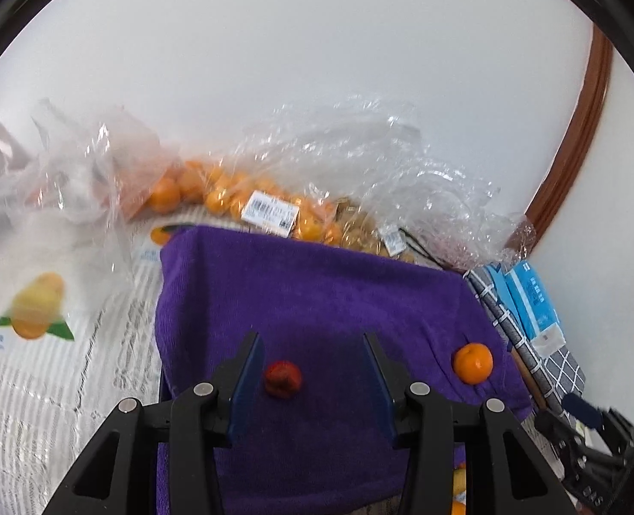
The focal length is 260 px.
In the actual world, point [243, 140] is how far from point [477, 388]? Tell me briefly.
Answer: 39.3 cm
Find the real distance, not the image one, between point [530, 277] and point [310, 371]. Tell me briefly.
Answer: I get 40.8 cm.
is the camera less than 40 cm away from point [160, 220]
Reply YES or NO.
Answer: YES
